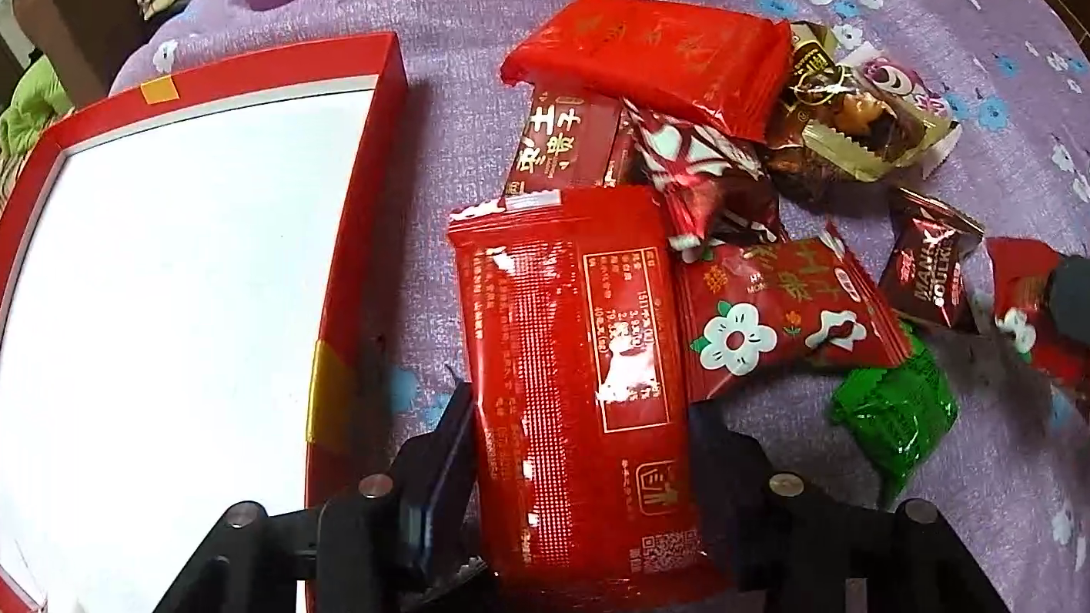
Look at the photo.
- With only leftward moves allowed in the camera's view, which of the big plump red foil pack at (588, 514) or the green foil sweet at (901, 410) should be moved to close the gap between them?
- the green foil sweet
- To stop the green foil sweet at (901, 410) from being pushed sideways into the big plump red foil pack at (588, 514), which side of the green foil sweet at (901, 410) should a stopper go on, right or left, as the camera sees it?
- left
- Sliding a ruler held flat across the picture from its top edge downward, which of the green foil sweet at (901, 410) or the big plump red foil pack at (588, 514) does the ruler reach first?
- the green foil sweet
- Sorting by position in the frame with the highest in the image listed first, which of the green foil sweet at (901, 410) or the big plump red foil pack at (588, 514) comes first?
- the green foil sweet
